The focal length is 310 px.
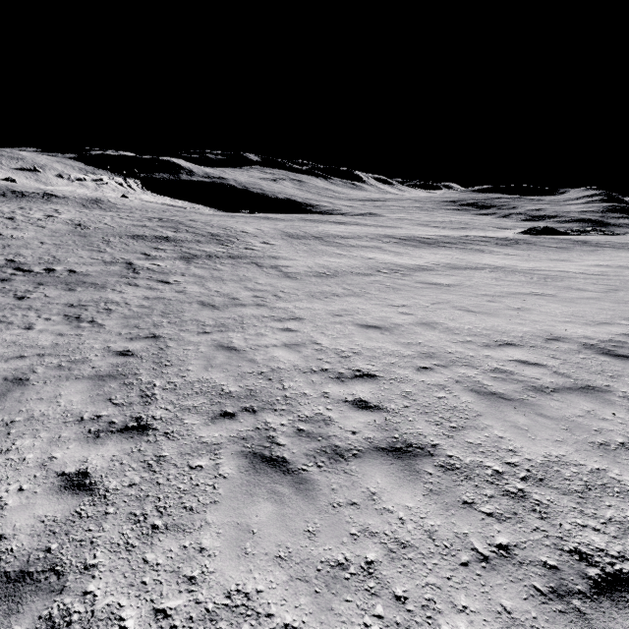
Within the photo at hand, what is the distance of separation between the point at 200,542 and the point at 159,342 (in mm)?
5997

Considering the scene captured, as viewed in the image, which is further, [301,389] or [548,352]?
[548,352]

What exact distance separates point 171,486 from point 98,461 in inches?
49.7

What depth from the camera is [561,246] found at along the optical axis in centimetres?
3547

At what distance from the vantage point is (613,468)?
3990mm

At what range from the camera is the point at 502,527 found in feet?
10.7

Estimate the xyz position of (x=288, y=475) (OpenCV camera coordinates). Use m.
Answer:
(-0.33, 2.02, 3.96)

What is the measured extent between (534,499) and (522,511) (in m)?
0.27

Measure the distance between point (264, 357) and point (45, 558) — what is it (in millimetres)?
4699

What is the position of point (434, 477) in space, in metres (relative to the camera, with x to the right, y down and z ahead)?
(1.49, 2.01, 3.89)

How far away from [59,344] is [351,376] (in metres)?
7.50

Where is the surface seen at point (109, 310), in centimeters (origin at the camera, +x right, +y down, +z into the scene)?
(-700, -15, 1074)

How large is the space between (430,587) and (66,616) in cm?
306

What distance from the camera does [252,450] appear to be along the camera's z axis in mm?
4395

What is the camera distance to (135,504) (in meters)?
3.59

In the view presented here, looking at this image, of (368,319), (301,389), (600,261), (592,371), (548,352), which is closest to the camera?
(301,389)

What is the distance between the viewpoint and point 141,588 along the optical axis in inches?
109

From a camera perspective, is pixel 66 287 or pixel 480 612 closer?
pixel 480 612

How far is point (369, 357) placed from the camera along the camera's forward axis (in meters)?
7.27

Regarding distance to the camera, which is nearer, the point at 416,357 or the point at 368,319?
the point at 416,357

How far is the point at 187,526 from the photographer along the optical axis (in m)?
3.33

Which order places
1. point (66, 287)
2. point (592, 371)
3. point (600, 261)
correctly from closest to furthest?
point (592, 371) → point (66, 287) → point (600, 261)

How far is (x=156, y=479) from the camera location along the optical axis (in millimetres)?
3943
